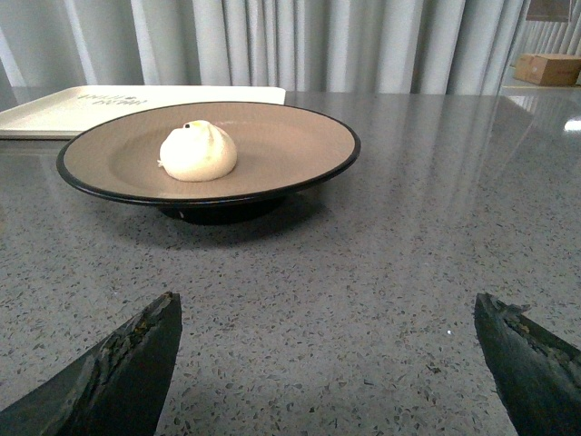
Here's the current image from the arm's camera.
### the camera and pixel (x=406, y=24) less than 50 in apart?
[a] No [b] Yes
b

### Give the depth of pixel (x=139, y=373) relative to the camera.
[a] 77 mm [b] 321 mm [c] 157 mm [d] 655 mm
a

